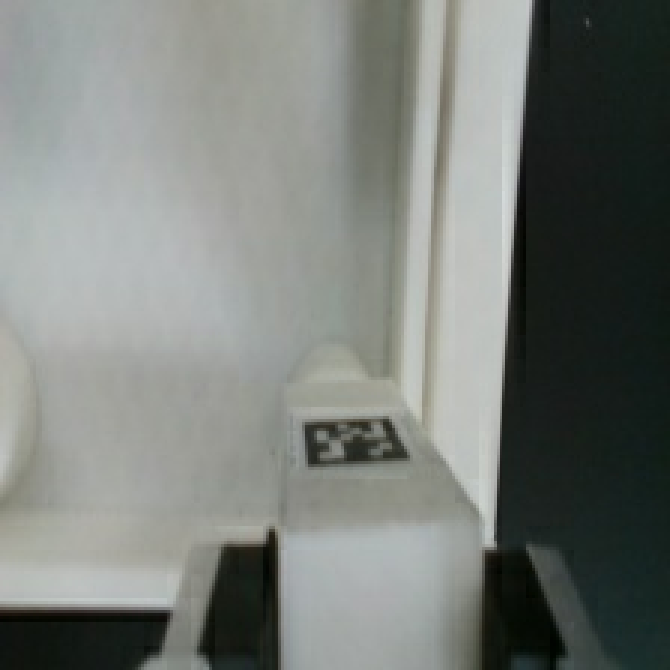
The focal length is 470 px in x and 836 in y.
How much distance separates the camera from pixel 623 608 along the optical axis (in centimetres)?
18.2

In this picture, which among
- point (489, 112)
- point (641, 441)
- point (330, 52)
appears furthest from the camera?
point (641, 441)

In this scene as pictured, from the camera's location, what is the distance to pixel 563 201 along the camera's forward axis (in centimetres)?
16.6

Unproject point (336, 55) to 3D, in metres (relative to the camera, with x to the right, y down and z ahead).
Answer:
(-0.001, -0.050, 0.153)

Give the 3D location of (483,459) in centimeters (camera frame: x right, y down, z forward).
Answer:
(4.3, 2.2, 14.2)

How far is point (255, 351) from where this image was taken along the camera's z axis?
0.528 feet

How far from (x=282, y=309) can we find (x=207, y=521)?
4.8cm

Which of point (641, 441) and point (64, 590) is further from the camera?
point (641, 441)

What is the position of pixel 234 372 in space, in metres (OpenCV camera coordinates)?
(-0.036, 0.008, 0.161)

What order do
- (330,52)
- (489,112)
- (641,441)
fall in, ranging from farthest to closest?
1. (641,441)
2. (330,52)
3. (489,112)

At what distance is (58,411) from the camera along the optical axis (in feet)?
0.52

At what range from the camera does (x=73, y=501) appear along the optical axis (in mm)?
161

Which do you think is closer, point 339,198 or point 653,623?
point 339,198

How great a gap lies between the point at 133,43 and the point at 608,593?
202 mm

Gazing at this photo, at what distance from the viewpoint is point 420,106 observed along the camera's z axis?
13.0 cm

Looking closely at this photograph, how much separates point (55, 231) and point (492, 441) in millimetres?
143

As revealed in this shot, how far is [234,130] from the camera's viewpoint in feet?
0.50

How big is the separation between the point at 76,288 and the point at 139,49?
0.05m

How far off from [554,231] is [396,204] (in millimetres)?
58

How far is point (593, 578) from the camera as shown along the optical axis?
0.18 meters

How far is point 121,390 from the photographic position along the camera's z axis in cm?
15.9

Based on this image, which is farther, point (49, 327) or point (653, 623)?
point (653, 623)

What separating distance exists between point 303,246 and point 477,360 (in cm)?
6.0
